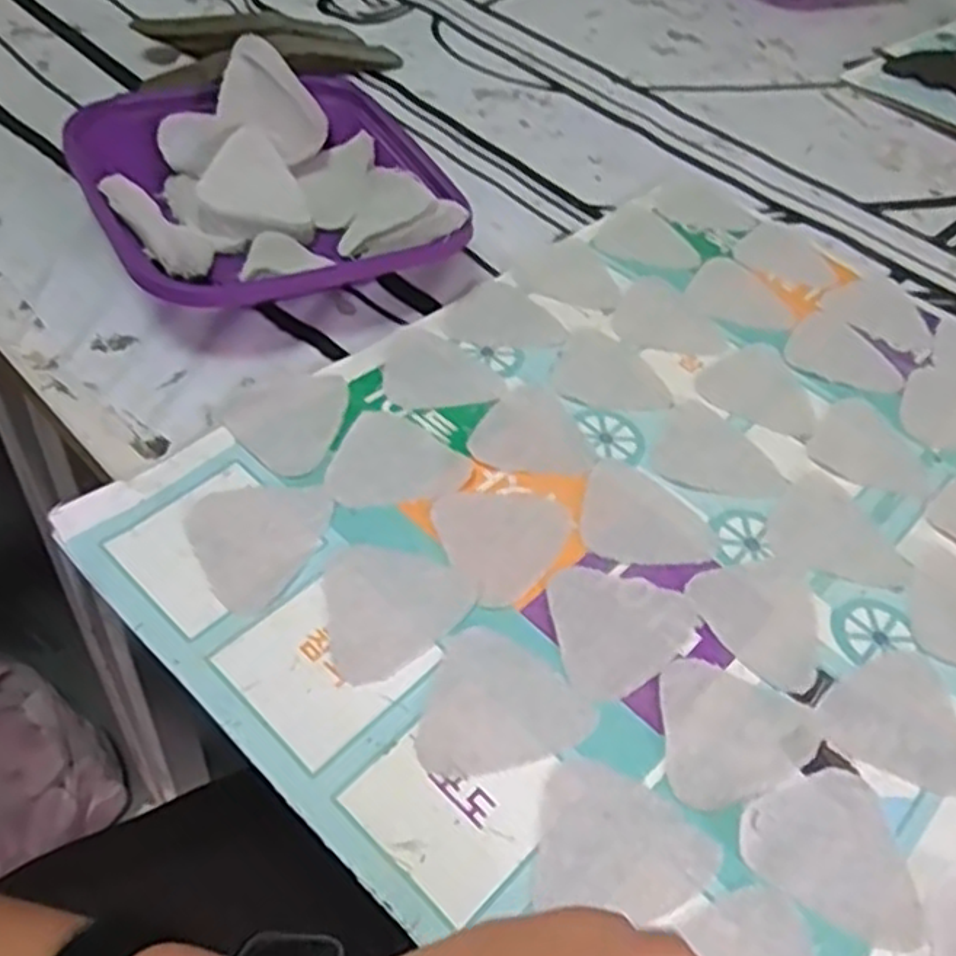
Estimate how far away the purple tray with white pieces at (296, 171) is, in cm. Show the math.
Edge pixels: (117, 257), (402, 127)
Actual size ≈ 17.3 cm
Size in the image = sqrt((402 - 117)^2 + (257 - 127)^2) = 313 px
Focal length ≈ 870 px
Depth = focal length * actual size / size in the image = 870 * 17.3 / 313 = 48.1 cm
